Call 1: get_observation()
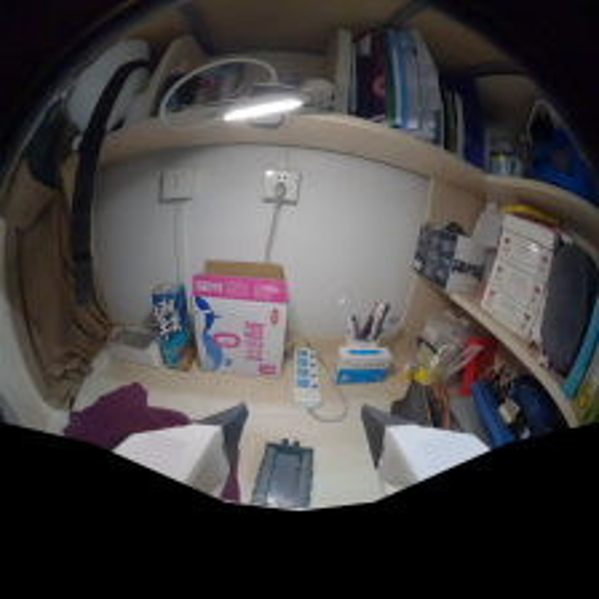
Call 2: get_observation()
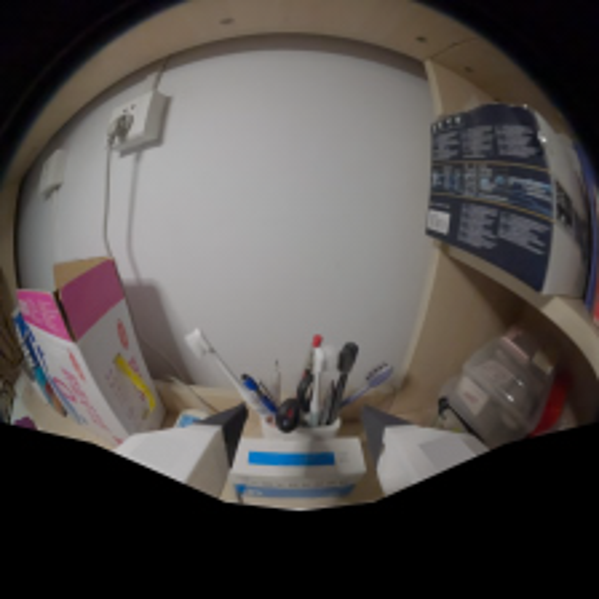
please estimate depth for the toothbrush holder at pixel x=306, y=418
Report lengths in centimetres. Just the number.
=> 22.5
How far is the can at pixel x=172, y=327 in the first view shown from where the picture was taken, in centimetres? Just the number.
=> 51.4
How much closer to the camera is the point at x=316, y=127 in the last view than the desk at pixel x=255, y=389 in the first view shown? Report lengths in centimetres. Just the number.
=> 31.5
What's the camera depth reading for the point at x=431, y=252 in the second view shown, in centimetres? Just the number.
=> 25.7
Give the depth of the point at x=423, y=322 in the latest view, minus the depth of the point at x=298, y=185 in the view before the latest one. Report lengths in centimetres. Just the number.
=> -28.8
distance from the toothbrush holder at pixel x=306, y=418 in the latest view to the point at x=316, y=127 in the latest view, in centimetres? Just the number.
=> 35.5
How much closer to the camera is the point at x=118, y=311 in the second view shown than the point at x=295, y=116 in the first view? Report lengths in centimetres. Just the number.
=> 5.3
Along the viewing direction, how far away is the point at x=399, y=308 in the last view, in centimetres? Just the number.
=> 35.9
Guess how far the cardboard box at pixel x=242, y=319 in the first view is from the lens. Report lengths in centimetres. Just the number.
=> 52.7
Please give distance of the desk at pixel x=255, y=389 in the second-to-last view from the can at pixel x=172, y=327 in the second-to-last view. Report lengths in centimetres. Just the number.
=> 26.0
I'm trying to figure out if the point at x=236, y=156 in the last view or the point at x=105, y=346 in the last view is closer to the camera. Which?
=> point at x=105, y=346 in the last view
